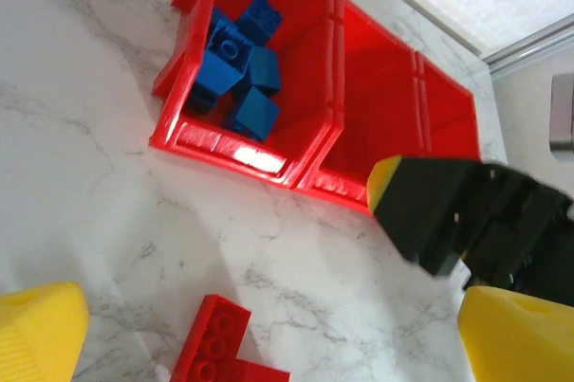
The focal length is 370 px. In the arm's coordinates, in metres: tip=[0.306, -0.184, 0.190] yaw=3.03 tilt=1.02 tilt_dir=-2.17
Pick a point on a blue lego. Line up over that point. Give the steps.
Blue lego: at (261, 19)
Going straight down, the gripper lands at: (100, 307)
Offset right in the picture: about 0.083 m
Offset up in the picture: about 0.240 m
Picture right, in the arm's axes = (cos(yaw), sin(yaw)) = (cos(3.03), sin(3.03)) = (-0.994, 0.111)
Picture up, in the arm's axes = (-sin(yaw), cos(yaw)) = (-0.111, -0.994)
Move = offset right * picture right + offset up * picture up = 0.083 * (-0.994, 0.111) + 0.240 * (-0.111, -0.994) = (-0.109, -0.229) m
Target = tip + move = (0.306, -0.184) + (-0.109, -0.229) = (0.197, -0.413) m
Length of the move = sqrt((-0.109)^2 + (-0.229)^2) = 0.254 m
Already lined up (within 0.02 m)? 0.254 >= 0.02, so no
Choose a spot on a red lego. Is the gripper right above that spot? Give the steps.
Red lego: at (210, 373)
Going straight down, the gripper lands at: (100, 307)
Offset right in the picture: about 0.069 m
Offset up in the picture: about -0.040 m
Picture right, in the arm's axes = (cos(yaw), sin(yaw)) = (cos(3.03), sin(3.03)) = (-0.994, 0.111)
Picture up, in the arm's axes = (-sin(yaw), cos(yaw)) = (-0.111, -0.994)
Move = offset right * picture right + offset up * picture up = 0.069 * (-0.994, 0.111) + (-0.040) * (-0.111, -0.994) = (-0.064, 0.047) m
Target = tip + move = (0.306, -0.184) + (-0.064, 0.047) = (0.242, -0.137) m
Length of the move = sqrt((-0.064)^2 + 0.047^2) = 0.079 m
Lined up (within 0.02 m)? 0.079 >= 0.02, so no
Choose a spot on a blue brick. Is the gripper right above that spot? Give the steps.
Blue brick: at (263, 76)
Going straight down, the gripper lands at: (100, 307)
Offset right in the picture: about 0.092 m
Offset up in the picture: about 0.189 m
Picture right, in the arm's axes = (cos(yaw), sin(yaw)) = (cos(3.03), sin(3.03)) = (-0.994, 0.111)
Picture up, in the arm's axes = (-sin(yaw), cos(yaw)) = (-0.111, -0.994)
Move = offset right * picture right + offset up * picture up = 0.092 * (-0.994, 0.111) + 0.189 * (-0.111, -0.994) = (-0.112, -0.178) m
Target = tip + move = (0.306, -0.184) + (-0.112, -0.178) = (0.194, -0.362) m
Length of the move = sqrt((-0.112)^2 + (-0.178)^2) = 0.210 m
Lined up (within 0.02 m)? 0.210 >= 0.02, so no
